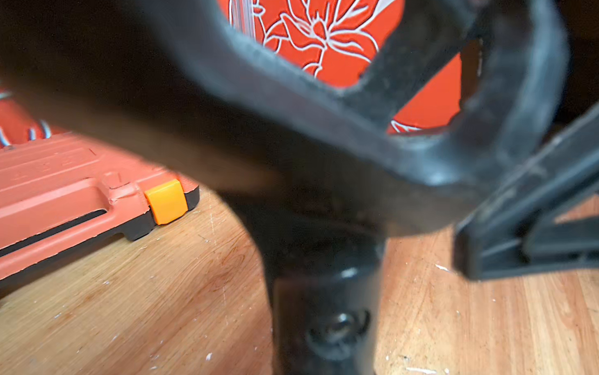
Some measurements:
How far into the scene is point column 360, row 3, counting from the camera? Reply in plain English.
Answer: Maybe 546 mm.
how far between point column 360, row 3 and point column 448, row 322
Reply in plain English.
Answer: It's about 551 mm.
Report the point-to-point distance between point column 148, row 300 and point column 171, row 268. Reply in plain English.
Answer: About 35 mm apart.
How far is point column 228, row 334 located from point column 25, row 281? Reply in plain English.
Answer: Roughly 197 mm in a straight line.
